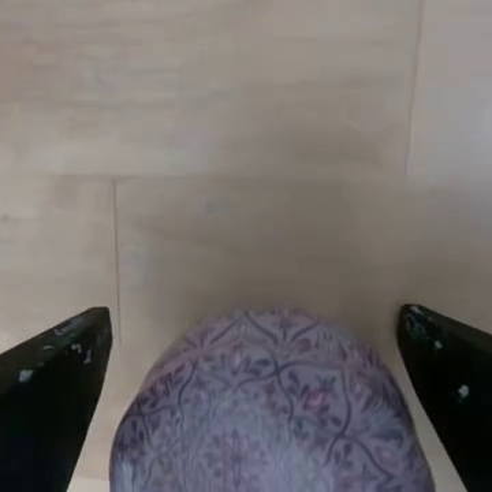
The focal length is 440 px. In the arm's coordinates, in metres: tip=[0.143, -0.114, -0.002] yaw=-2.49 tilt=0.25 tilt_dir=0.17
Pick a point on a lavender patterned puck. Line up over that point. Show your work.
Lavender patterned puck: at (269, 402)
Spot straight below the gripper: (252, 323)
Offset right in the image ~ 0.007 m
Offset up in the image ~ 0.003 m
Image right, in the arm's axes = (cos(yaw), sin(yaw)) = (cos(-2.49), sin(-2.49)) = (-0.795, -0.606)
Image up, in the arm's axes = (-sin(yaw), cos(yaw)) = (0.606, -0.795)
Move = offset right * image right + offset up * image up = 0.007 * (-0.795, -0.606) + 0.003 * (0.606, -0.795) = (-0.004, -0.007) m
Goal = tip + move = (0.143, -0.114) + (-0.004, -0.007) = (0.139, -0.121) m
Distance to move = sqrt((-0.004)**2 + (-0.007)**2) = 0.008 m
Lined up before moving (within 0.02 m)? 0.008 < 0.02, so yes
